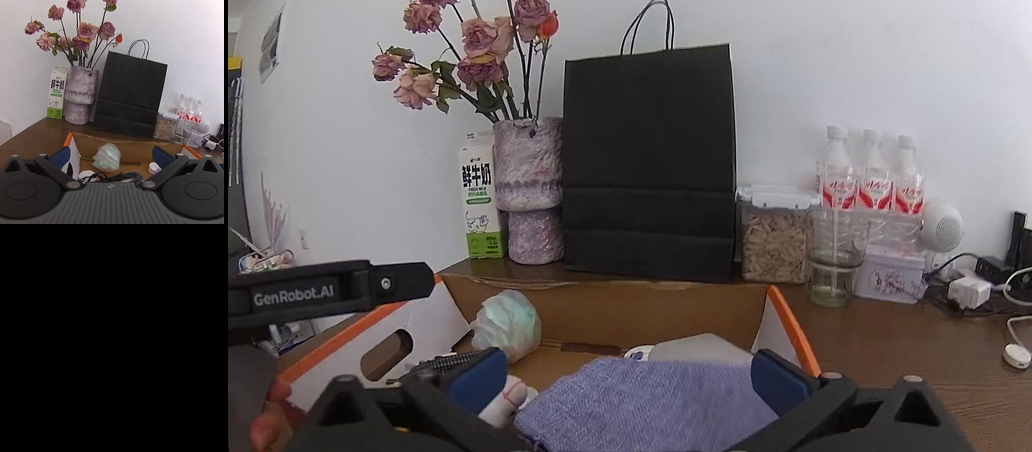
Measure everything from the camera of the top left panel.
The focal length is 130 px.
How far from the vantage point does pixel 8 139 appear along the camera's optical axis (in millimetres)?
679

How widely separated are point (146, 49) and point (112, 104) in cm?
33.1

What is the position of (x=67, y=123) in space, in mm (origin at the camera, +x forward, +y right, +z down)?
(526, -193, 49)

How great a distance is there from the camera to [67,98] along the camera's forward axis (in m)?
0.51

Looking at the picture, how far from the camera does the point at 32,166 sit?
7.8 centimetres

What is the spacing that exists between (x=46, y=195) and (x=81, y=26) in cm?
46.1

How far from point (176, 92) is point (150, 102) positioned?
0.711ft

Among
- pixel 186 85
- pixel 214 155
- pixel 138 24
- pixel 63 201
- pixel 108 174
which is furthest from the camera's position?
pixel 186 85

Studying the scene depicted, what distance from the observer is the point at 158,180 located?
6.3 cm

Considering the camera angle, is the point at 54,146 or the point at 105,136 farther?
the point at 105,136

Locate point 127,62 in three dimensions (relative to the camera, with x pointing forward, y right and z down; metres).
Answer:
(0.489, 0.063, -0.200)

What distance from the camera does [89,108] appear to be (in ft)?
1.89

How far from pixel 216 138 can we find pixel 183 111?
34.4 centimetres

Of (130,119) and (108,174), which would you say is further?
(130,119)

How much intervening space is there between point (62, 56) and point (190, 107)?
28.01 inches

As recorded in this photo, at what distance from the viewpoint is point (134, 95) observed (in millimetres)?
506

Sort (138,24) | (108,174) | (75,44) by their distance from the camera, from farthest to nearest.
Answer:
1. (138,24)
2. (75,44)
3. (108,174)

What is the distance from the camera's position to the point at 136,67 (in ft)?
1.61

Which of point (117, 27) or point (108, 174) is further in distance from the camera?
point (117, 27)

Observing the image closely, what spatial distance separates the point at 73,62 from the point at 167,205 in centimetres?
57.0

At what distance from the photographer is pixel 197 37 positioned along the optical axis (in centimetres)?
53.8

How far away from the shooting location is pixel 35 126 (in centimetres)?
42.4

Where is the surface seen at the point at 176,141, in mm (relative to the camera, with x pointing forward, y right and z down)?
(509, 287, 130)
